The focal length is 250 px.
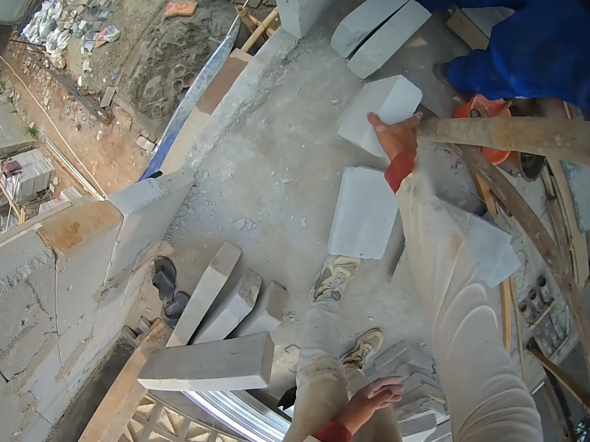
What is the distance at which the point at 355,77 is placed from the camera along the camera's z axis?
70.8cm

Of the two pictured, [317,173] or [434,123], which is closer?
[434,123]

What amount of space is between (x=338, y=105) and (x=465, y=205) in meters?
0.64

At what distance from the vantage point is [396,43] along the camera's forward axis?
50.5 cm

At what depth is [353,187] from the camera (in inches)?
29.96

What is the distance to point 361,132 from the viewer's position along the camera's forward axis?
1.833 ft

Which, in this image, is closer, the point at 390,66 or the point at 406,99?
the point at 406,99

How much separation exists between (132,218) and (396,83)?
678 mm

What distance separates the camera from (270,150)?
2.663 feet

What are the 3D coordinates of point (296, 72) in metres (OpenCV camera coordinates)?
(0.013, -0.487, 0.714)

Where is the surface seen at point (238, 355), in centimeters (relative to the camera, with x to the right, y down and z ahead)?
(-18.7, 45.8, 74.3)

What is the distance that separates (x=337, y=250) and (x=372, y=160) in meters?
0.33

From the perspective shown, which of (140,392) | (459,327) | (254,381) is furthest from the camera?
(140,392)

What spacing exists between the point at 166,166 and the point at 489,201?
2163 millimetres

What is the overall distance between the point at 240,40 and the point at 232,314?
1.98 meters

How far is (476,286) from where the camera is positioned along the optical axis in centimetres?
23.7

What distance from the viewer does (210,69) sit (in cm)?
275.3

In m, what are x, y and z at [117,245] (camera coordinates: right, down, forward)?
(-0.417, 0.057, 0.479)

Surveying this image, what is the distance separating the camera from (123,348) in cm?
117.6

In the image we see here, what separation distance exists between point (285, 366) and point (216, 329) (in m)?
0.54

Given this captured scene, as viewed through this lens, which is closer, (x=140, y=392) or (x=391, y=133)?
(x=391, y=133)

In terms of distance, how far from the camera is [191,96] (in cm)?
280.5

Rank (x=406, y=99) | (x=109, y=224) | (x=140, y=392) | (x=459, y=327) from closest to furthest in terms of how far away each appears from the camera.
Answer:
1. (x=459, y=327)
2. (x=109, y=224)
3. (x=406, y=99)
4. (x=140, y=392)
